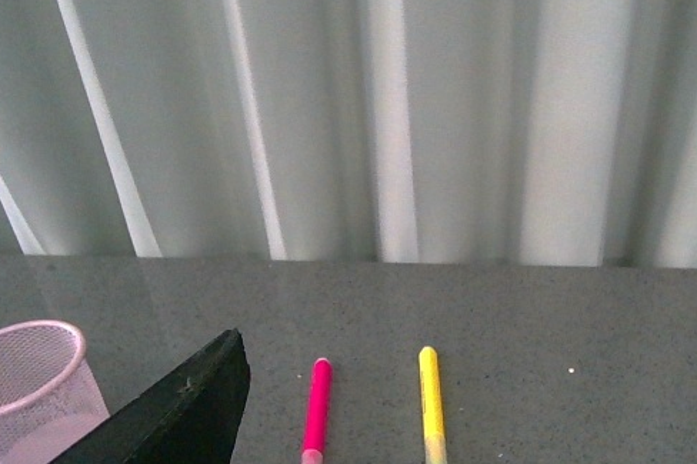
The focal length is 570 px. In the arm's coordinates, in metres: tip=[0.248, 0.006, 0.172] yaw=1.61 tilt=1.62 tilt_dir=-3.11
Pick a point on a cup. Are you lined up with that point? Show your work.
Cup: at (34, 400)
Where the gripper would land if it went straight down: below the image
Gap right in the image: about -0.242 m
Gap up in the image: about 0.169 m
Image right, in the arm's axes = (cos(yaw), sin(yaw)) = (cos(1.61), sin(1.61)) = (-0.039, 0.999)
Image up, in the arm's axes = (-sin(yaw), cos(yaw)) = (-0.999, -0.039)
Move = gap right * image right + gap up * image up = -0.242 * (-0.039, 0.999) + 0.169 * (-0.999, -0.039) = (-0.159, -0.248) m
New position = tip + move = (0.248, 0.006) + (-0.159, -0.248) = (0.089, -0.242) m
Length of the move = sqrt((-0.159)^2 + (-0.248)^2) = 0.295 m
Lined up (within 0.02 m)? 0.295 >= 0.02, so no
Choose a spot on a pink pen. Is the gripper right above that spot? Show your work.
Pink pen: at (320, 380)
Where the gripper would land if it went straight down: below the image
Gap right in the image: about -0.102 m
Gap up in the image: about 0.285 m
Image right, in the arm's axes = (cos(yaw), sin(yaw)) = (cos(1.61), sin(1.61)) = (-0.039, 0.999)
Image up, in the arm's axes = (-sin(yaw), cos(yaw)) = (-0.999, -0.039)
Move = gap right * image right + gap up * image up = -0.102 * (-0.039, 0.999) + 0.285 * (-0.999, -0.039) = (-0.281, -0.113) m
New position = tip + move = (0.248, 0.006) + (-0.281, -0.113) = (-0.033, -0.107) m
Length of the move = sqrt((-0.281)^2 + (-0.113)^2) = 0.303 m
Lined up (within 0.02 m)? 0.303 >= 0.02, so no
